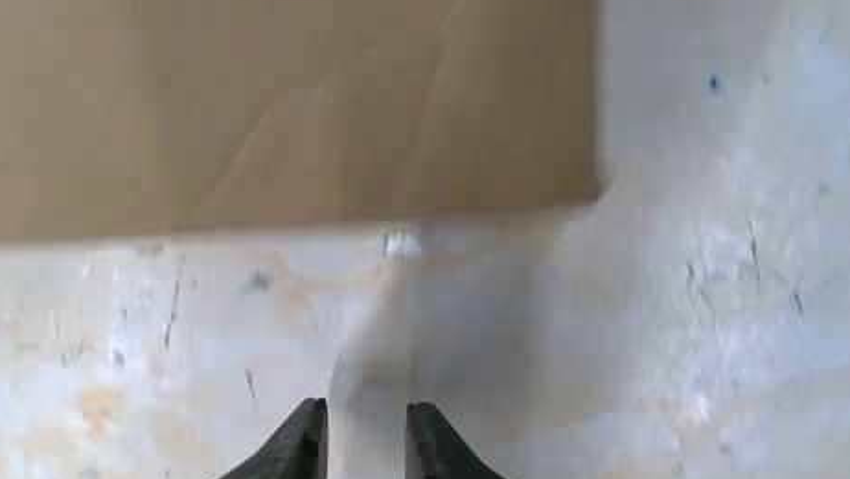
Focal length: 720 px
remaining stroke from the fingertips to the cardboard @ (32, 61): 6 cm
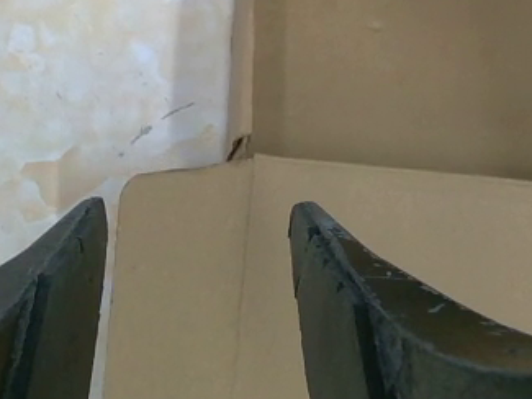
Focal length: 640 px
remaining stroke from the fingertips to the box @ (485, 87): 17 cm
